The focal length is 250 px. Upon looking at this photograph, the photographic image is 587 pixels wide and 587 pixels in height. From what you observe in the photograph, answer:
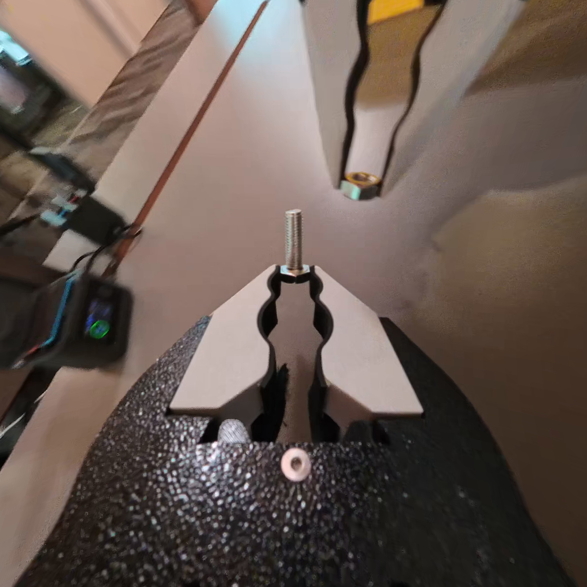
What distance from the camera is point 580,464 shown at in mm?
100

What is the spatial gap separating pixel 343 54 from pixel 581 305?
0.16 m

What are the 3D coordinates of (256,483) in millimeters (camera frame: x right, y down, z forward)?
(-7, 36, 47)

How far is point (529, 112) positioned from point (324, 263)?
17.0 cm

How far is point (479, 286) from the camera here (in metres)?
0.14

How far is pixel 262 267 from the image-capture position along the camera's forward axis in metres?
0.20

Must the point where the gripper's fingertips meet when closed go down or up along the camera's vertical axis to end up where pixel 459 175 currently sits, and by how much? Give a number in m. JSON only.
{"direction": "up", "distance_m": 0.066}

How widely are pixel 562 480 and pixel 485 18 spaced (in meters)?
0.17

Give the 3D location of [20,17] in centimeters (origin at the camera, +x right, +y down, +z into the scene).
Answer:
(-264.8, -267.8, 238.8)

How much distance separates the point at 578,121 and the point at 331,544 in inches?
9.90

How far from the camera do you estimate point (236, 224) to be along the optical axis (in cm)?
23.6

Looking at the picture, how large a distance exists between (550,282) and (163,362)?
0.598 feet

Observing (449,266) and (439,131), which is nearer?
(449,266)

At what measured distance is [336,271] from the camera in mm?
177

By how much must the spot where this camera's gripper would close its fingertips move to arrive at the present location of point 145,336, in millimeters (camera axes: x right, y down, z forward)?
(-134, 54, 70)

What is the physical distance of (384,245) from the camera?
0.17 m

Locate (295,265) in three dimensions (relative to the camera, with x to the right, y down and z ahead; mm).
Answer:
(1, -15, 133)

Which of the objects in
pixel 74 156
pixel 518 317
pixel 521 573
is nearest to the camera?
pixel 521 573

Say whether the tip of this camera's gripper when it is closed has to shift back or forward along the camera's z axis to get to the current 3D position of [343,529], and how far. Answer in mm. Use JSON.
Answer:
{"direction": "back", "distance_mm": 111}

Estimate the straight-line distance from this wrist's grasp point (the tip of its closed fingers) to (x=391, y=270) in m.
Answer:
0.07

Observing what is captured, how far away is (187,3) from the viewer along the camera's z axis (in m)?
2.50

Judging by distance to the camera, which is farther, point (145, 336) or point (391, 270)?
point (145, 336)

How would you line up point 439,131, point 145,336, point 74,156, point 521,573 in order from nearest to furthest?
point 521,573 < point 439,131 < point 145,336 < point 74,156

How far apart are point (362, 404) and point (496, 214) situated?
15.6 cm

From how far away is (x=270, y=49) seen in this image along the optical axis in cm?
35.0

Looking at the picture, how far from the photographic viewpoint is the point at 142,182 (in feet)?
1.11

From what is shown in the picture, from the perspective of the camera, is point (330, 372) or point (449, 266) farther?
point (449, 266)
